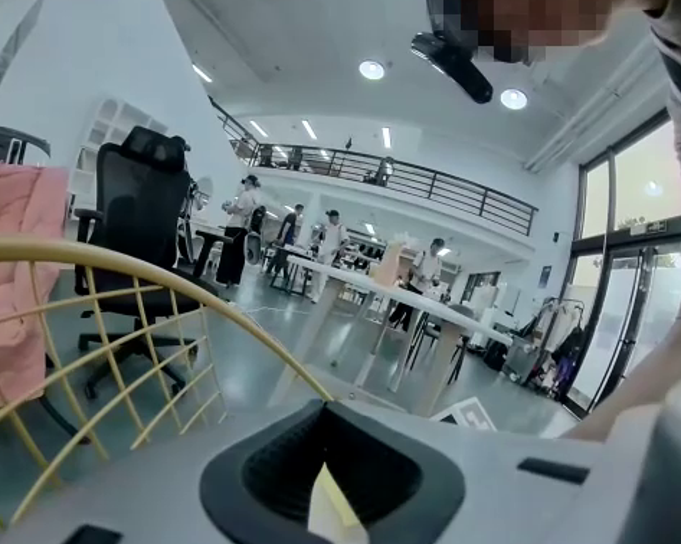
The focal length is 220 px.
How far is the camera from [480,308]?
5.288 m

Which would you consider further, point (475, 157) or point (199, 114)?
point (475, 157)

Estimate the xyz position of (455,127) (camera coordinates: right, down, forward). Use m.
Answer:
(3.063, -3.878, 4.915)

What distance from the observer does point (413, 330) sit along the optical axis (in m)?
1.479

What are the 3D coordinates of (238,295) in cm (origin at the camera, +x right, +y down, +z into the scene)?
(-136.5, 30.3, 268.7)

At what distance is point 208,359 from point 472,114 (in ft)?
23.388

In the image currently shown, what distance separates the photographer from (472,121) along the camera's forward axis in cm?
464.6

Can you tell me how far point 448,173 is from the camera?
5.221m

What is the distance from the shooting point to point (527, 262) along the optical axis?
450.5cm

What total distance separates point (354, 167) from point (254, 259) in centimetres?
403.6

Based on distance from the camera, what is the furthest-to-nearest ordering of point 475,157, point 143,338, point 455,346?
1. point 475,157
2. point 143,338
3. point 455,346

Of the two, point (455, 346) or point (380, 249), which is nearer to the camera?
point (455, 346)

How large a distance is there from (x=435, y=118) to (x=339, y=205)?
11.506 ft

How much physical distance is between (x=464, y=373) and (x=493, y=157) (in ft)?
18.432

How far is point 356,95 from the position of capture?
16.149ft

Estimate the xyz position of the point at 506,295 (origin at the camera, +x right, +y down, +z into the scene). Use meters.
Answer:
(4.017, 0.497, 4.551)

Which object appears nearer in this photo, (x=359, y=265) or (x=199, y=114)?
(x=199, y=114)

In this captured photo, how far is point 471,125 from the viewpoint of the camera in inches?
186.51

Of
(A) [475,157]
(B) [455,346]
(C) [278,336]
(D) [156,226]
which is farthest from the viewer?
(A) [475,157]

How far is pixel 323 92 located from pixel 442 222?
462.0cm

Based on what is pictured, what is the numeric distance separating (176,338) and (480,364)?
431.2 centimetres

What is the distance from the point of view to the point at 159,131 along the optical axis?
2003 mm

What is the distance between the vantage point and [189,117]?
2.396 m
